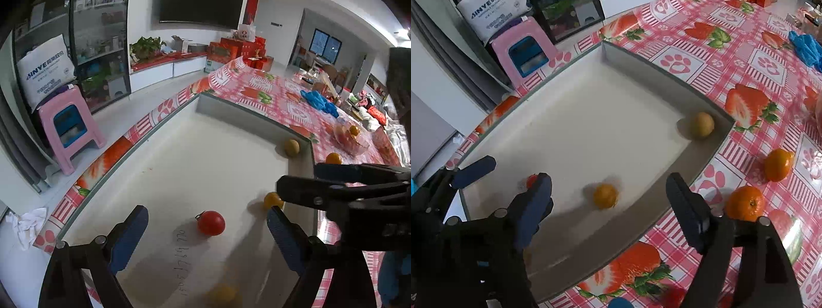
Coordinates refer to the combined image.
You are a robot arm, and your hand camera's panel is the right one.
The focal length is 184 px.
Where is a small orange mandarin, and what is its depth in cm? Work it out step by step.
Pixel: (605, 196)
Edges: (592, 196), (618, 196)
Size in the image = 618 − 592 = 26 px
Actual size ≈ 2.4 cm
Distance = focal length × actual size ÷ size in the image = 184 × 2.4 ÷ 26 = 17.0 cm
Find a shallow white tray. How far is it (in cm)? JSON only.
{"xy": [583, 115], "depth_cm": 22.8}
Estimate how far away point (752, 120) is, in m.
0.174
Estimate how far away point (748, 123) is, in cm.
17.5
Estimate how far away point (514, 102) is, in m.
0.232
